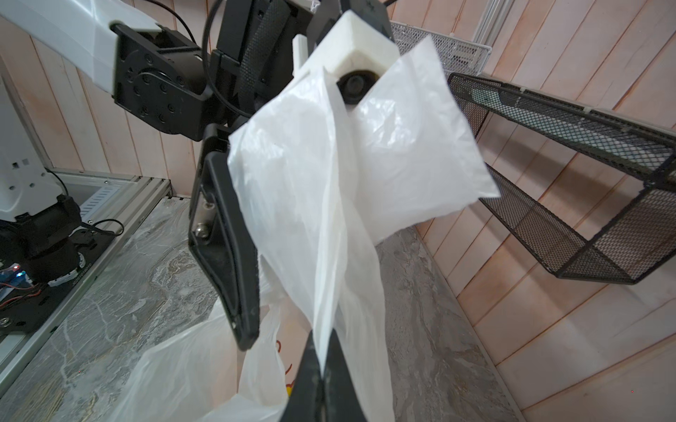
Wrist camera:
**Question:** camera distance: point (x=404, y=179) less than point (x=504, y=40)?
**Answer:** yes

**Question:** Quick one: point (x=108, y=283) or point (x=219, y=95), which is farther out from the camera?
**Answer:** point (x=108, y=283)

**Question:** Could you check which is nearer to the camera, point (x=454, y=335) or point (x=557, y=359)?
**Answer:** point (x=557, y=359)

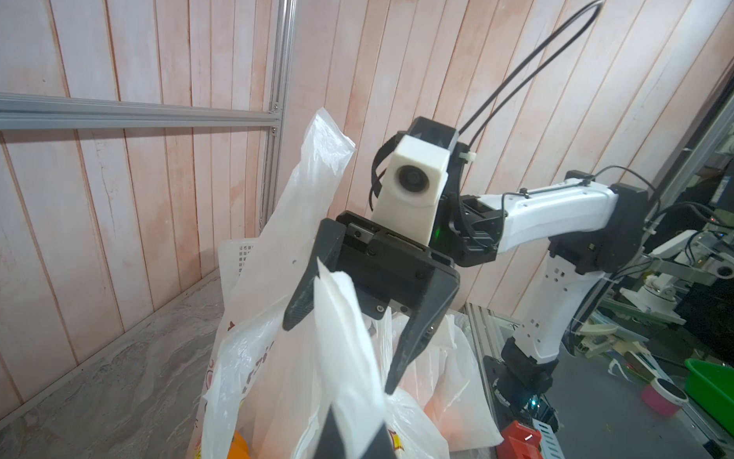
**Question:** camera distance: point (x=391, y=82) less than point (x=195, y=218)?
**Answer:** no

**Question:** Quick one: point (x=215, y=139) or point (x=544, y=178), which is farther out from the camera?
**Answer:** point (x=544, y=178)

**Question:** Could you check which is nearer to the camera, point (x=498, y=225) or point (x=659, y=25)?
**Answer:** point (x=498, y=225)

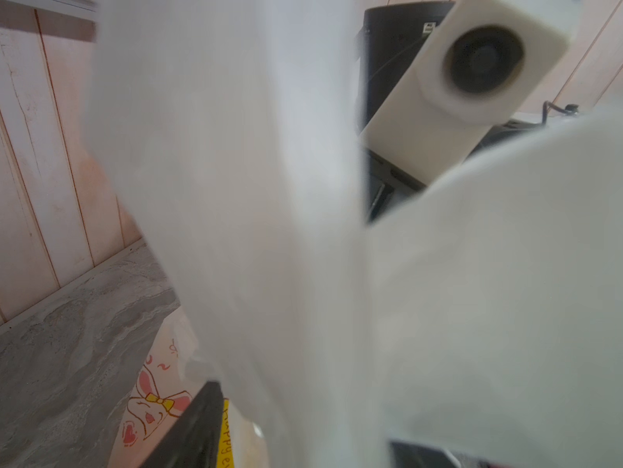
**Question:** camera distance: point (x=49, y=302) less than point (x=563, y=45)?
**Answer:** no

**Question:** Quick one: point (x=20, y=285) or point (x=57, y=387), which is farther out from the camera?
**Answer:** point (x=20, y=285)

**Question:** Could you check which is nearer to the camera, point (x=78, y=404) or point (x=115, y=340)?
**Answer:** point (x=78, y=404)

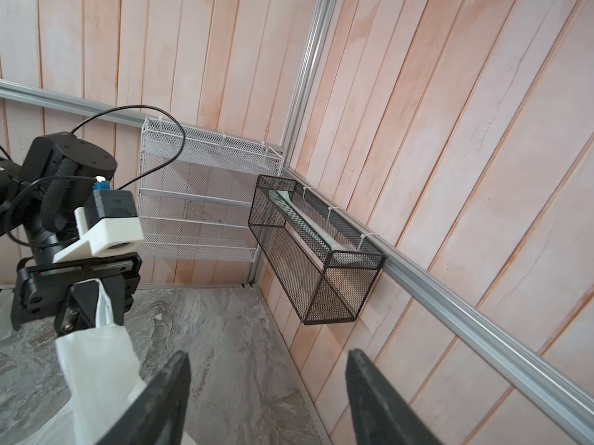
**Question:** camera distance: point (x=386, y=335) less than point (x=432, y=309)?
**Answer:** no

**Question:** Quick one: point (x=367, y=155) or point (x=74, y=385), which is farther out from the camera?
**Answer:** point (x=367, y=155)

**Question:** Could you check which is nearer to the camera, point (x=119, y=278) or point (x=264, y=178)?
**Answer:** point (x=119, y=278)

